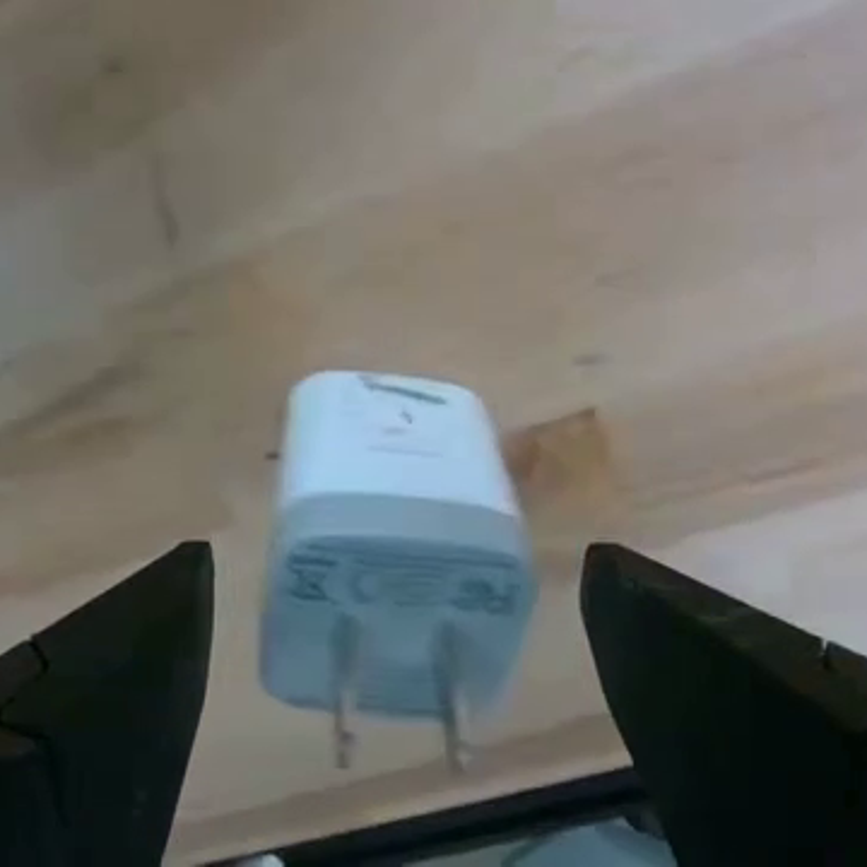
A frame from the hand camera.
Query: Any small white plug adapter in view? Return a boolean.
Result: true
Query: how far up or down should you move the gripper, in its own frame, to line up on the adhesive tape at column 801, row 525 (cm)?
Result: no adhesive tape in view
